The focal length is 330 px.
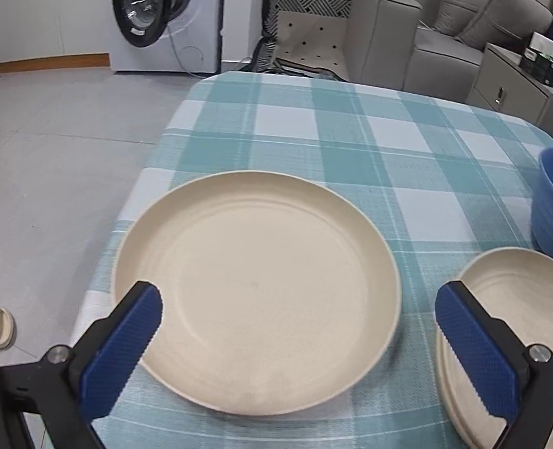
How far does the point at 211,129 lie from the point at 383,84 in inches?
44.10

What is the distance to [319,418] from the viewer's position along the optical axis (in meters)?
0.172

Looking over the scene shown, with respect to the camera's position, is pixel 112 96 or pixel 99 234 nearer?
pixel 99 234

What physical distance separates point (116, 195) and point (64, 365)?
3.139 ft

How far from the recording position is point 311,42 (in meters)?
1.797

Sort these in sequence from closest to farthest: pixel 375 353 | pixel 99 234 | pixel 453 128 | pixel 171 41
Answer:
pixel 375 353 < pixel 453 128 < pixel 99 234 < pixel 171 41

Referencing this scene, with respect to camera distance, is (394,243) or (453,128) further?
(453,128)

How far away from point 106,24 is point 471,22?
6.095 ft

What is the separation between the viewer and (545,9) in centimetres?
95.4

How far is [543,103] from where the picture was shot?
61.4 cm

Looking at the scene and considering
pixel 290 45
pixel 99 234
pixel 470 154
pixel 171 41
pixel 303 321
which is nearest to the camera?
pixel 303 321

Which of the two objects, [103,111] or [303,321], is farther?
[103,111]

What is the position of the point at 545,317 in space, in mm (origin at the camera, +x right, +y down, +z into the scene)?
(234, 92, 208)

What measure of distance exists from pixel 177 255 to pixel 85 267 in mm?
653

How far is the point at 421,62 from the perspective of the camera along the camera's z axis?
3.653 feet

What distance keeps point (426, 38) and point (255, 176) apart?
4.600 ft

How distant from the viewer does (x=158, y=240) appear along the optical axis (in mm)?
238

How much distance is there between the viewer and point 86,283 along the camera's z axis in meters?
0.700

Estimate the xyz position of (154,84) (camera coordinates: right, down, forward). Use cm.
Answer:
(-60.2, -65.7, 140.1)

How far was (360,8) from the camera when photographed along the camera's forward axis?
1263mm

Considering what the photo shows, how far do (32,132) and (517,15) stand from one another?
2.289m

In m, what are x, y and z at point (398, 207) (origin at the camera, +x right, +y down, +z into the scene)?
(0.118, -0.015, 0.301)

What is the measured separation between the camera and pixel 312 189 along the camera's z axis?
272mm
